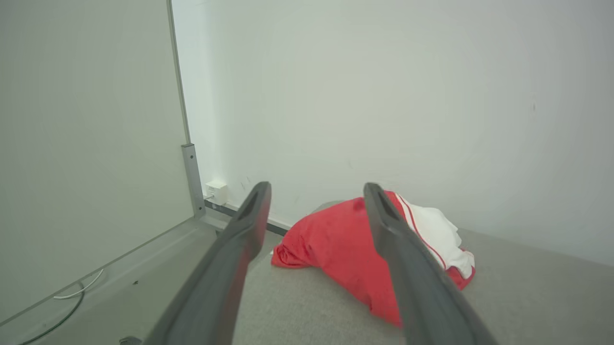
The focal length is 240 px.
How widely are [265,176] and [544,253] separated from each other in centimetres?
80.9

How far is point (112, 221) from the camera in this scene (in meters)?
0.690

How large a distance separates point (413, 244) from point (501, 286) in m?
0.369

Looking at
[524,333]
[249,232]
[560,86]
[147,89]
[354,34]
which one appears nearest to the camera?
[249,232]

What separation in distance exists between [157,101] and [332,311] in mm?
833

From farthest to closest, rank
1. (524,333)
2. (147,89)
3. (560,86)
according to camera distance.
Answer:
(147,89), (560,86), (524,333)

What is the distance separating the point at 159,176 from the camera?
0.812 meters

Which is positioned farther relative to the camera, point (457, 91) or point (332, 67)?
point (332, 67)

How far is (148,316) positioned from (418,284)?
2.658ft

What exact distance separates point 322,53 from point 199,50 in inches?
19.96

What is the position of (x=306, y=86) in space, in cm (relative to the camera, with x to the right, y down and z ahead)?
(-0.3, -30.3, 73.1)

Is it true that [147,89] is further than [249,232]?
Yes

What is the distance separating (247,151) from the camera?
93.2 centimetres

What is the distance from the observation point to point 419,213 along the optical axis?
1.263ft

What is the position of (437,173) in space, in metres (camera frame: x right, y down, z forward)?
(0.354, -0.024, 0.630)

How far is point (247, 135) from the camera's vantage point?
907mm

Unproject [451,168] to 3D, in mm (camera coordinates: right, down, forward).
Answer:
(380, -36, 610)

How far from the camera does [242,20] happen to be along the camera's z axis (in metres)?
0.769

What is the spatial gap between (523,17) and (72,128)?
1.080 m

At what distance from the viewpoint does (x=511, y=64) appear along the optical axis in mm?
490

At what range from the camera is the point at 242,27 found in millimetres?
776

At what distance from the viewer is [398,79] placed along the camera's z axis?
60.6cm

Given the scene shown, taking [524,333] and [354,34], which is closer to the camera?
[524,333]
